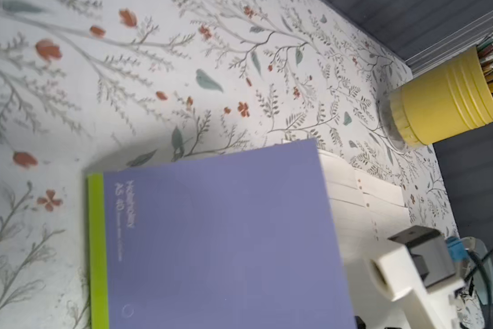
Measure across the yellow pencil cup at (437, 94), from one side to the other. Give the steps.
Real span ≈ 10.5 cm
Edge pixels: (428, 71), (454, 135)
Span in pixels = sqrt((454 - 428)^2 + (135 - 71)^2) = 69 px
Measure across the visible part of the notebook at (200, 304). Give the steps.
Real span ≈ 14.6 cm
Edge pixels: (92, 309), (349, 298)
Span in pixels = sqrt((349 - 92)^2 + (309 - 298)^2) = 257 px
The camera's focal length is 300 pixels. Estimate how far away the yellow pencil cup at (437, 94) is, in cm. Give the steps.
Distance from the camera = focal length * real span / span in pixels = 300 * 10.5 / 69 = 45.7 cm
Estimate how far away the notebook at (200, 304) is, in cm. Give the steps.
Distance from the camera = focal length * real span / span in pixels = 300 * 14.6 / 257 = 17.0 cm
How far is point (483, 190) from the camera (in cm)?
69.8
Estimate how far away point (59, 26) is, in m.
0.211
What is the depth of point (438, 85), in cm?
47.0
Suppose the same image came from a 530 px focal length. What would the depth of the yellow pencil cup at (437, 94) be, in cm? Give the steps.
Distance from the camera = focal length * real span / span in pixels = 530 * 10.5 / 69 = 80.7 cm
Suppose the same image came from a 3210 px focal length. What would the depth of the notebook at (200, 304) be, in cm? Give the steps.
Distance from the camera = focal length * real span / span in pixels = 3210 * 14.6 / 257 = 182.4 cm
